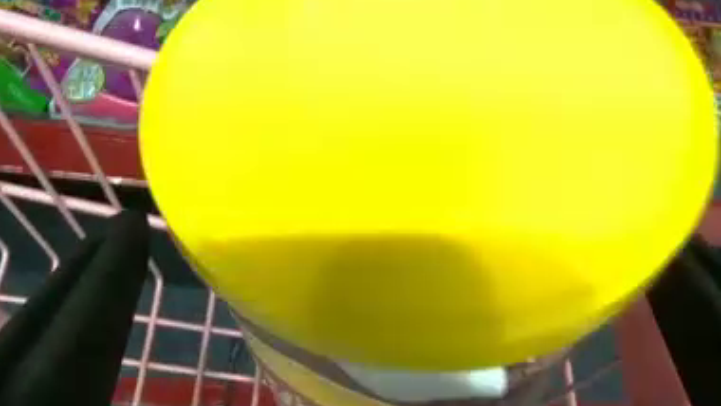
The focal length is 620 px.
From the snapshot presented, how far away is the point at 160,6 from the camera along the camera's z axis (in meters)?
0.46

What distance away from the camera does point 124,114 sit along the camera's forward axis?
16.29 inches

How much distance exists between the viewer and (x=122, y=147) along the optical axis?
40.5cm

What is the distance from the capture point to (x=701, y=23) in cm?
55.4

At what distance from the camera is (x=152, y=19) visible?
0.45 metres

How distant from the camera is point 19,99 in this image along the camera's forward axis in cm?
41.1
